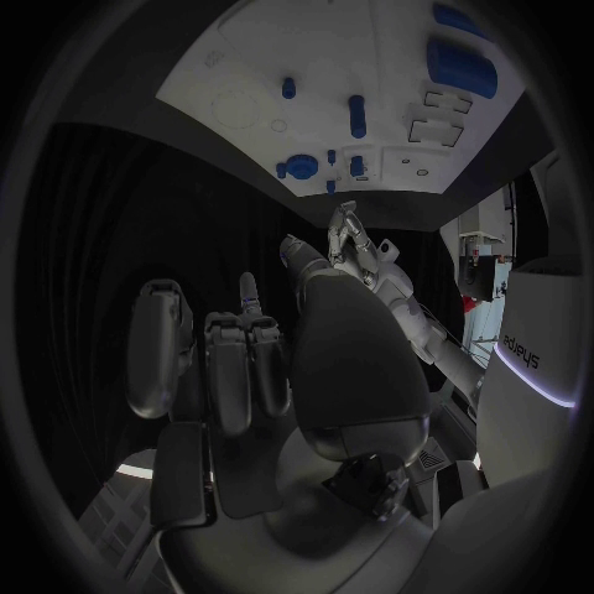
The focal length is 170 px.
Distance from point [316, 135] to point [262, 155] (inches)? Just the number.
4.1
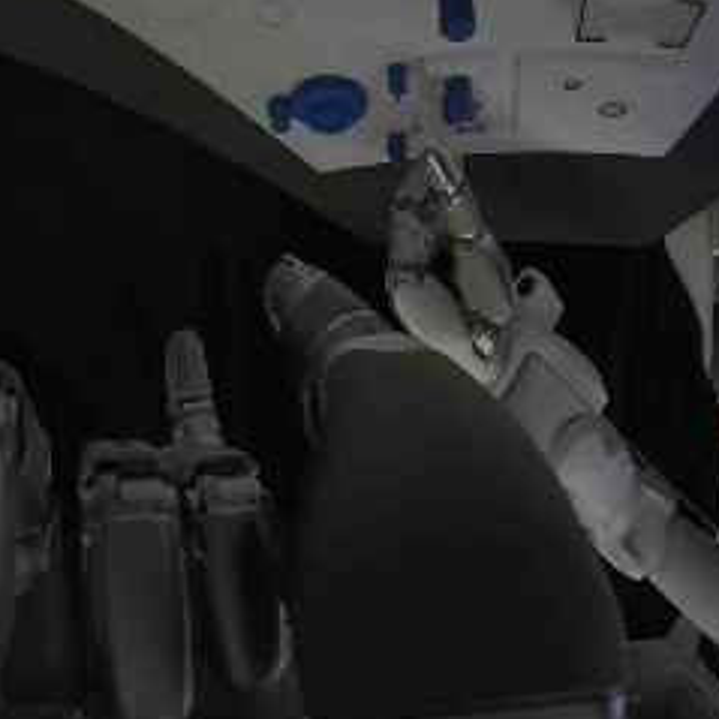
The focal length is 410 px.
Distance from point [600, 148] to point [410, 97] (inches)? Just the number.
7.8
